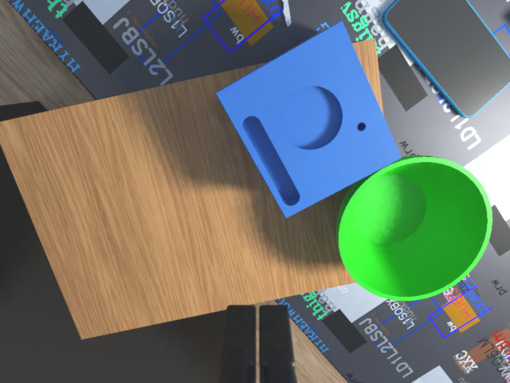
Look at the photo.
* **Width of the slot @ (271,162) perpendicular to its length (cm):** 1.6 cm
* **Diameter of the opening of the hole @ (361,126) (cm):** 0.7 cm
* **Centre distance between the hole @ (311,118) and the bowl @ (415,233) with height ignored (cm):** 15.6 cm
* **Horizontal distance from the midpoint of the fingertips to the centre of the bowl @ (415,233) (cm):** 18.5 cm
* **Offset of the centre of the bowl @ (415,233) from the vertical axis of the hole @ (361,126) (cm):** 12.3 cm
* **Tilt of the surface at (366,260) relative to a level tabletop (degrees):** 61 deg
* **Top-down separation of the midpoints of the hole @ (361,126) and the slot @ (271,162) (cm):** 8.3 cm
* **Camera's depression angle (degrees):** 73 deg
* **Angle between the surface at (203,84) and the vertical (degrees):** 90 deg
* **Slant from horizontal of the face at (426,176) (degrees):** 55 deg
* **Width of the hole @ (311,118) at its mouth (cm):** 5.4 cm
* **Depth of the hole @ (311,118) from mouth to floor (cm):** 0.8 cm
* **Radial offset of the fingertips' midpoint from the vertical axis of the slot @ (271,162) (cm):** 2.5 cm
